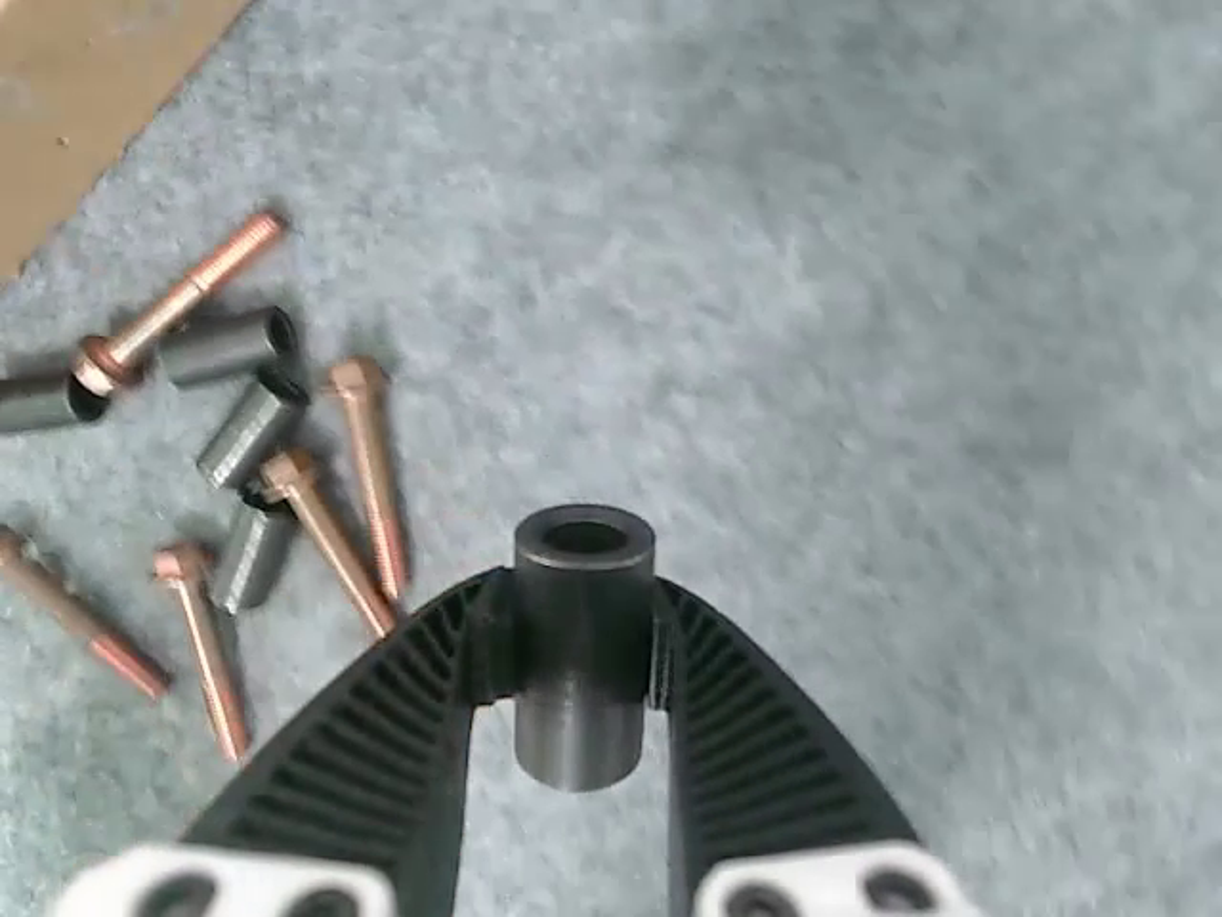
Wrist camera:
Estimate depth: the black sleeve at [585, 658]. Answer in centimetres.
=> 12.1
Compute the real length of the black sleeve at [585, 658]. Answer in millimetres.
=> 43
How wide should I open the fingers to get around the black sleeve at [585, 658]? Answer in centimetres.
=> 1.8
